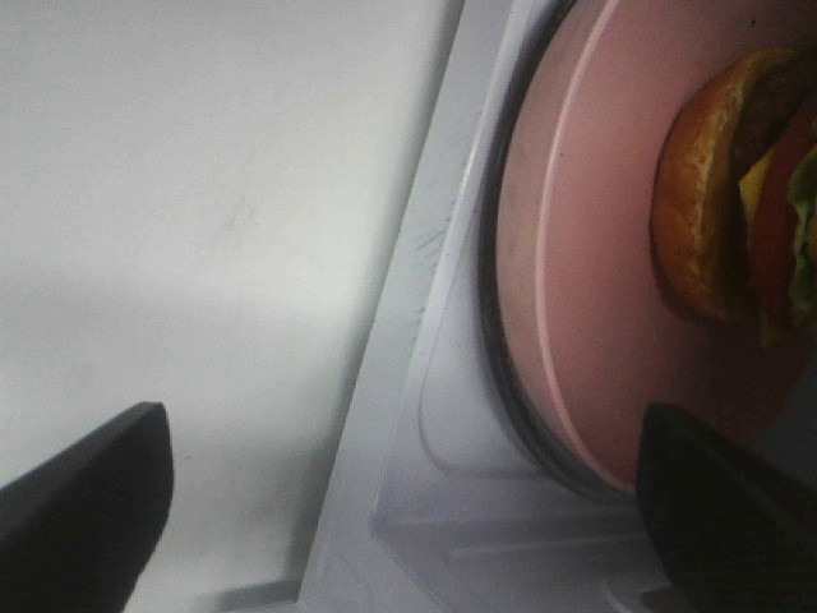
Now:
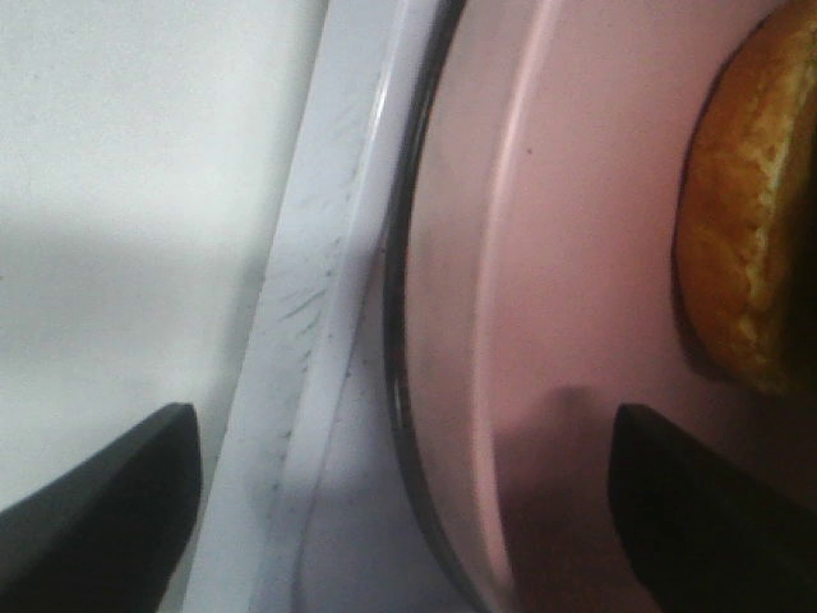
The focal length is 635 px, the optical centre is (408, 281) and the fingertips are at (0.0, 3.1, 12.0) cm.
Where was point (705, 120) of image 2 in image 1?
[669, 140]
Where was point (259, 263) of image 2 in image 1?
[396, 218]
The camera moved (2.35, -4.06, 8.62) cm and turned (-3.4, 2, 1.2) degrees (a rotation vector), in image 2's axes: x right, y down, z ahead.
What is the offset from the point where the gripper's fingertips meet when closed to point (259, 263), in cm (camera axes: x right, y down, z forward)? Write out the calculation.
Match in image 1: (396, 218)
Lens distortion: small
Corrected for the turn = (396, 218) rotated by (3.4, -2, -1.2) degrees = (372, 180)
Shift in x = 372 - 259 = 113 px
Pixels from centre = 372 - 408 = -36 px
Depth = (focal length * move right - pixels from centre * move ahead) / shift = (635 * 2.35 - (-36) * 8.62) / 113 = (1492.25 - (-310.32)) / 113 = 1802.57 / 113 = 16.0 cm
Right of the camera = (x - centre x) * depth / focal length = (259 - 408) * 16.0 / 635 = -3.8 cm
Down from the camera = (y - centre y) * depth / focal length = (263 - 281) * 16.0 / 635 = -0.5 cm
Offset = (right, down, depth) - fingertips = (-3.8, -0.5, 16.0) - (0.0, 3.1, 12.0) = (-3.8, -3.6, 4.0) cm
Between the fingers? no
